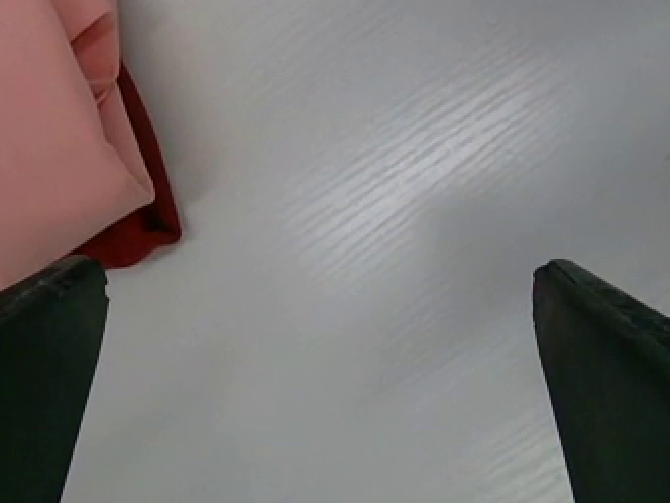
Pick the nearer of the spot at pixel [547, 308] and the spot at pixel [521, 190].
the spot at pixel [547, 308]
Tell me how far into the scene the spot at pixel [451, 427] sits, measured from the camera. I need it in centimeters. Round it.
about 31 cm
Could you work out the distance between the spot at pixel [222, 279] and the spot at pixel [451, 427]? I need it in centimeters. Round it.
about 11 cm
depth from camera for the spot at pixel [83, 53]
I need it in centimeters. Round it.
about 30 cm
